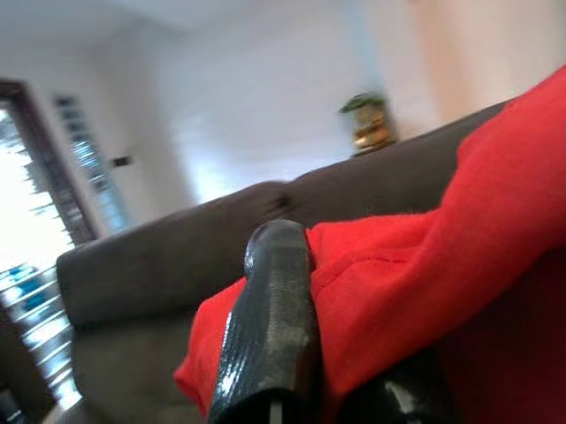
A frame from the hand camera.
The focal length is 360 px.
Looking through the camera, the surface at (524, 136) is about 8 centimetres away.
Looking at the surface at (536, 150) and the surface at (105, 295), what sits nearer the lens is the surface at (536, 150).
Out of the surface at (135, 263) and the surface at (542, 217), closest to the camera is the surface at (542, 217).
The depth of the surface at (316, 288) is 6 centimetres.
The camera's distance to the surface at (291, 283) comes out to 6 centimetres.
